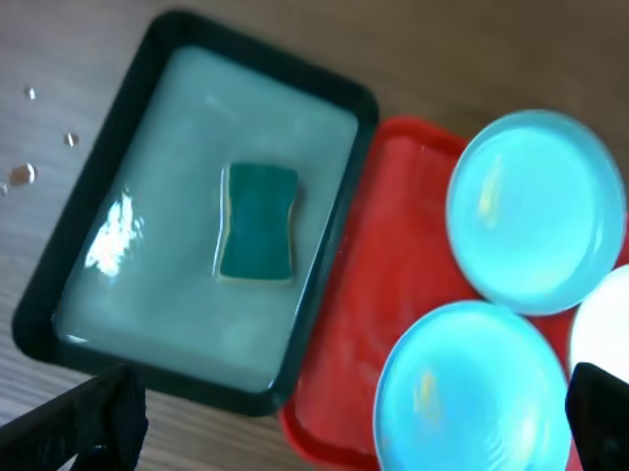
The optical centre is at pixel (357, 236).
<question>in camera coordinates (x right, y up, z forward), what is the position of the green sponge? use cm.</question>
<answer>(-7.4, 4.1, 32.8)</answer>
